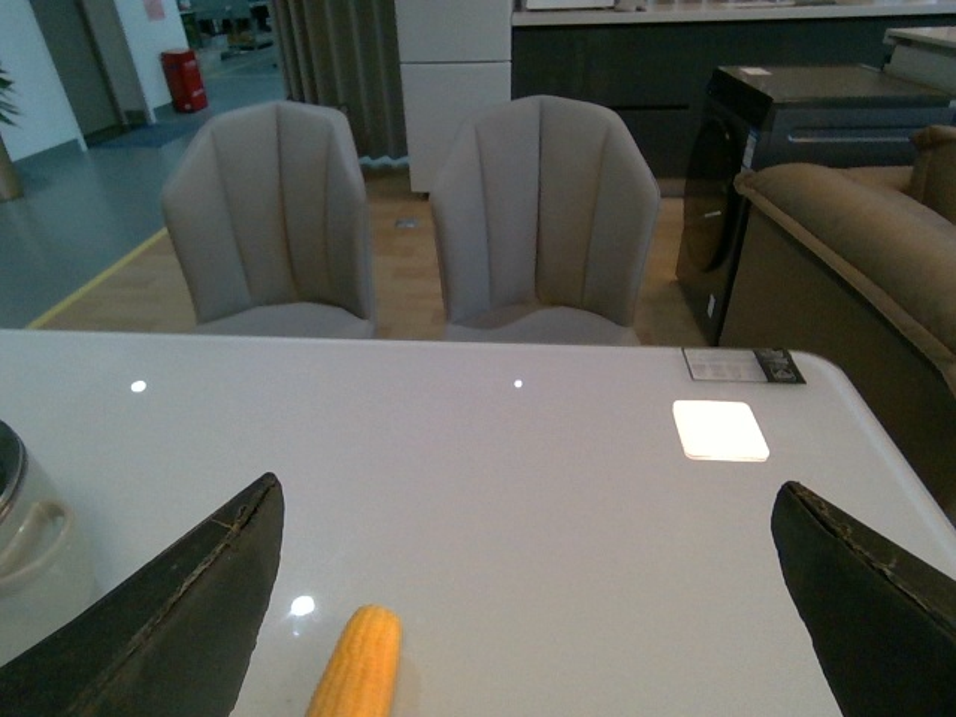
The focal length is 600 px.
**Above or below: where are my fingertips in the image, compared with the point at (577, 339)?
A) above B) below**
B) below

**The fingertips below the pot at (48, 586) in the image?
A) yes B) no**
B) no

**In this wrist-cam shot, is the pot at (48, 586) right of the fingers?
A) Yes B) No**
B) No

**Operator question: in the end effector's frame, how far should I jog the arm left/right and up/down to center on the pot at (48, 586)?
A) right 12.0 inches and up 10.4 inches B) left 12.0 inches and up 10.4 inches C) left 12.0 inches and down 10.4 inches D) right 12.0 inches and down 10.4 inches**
C) left 12.0 inches and down 10.4 inches

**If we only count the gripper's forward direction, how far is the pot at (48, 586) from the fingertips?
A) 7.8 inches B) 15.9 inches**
A) 7.8 inches

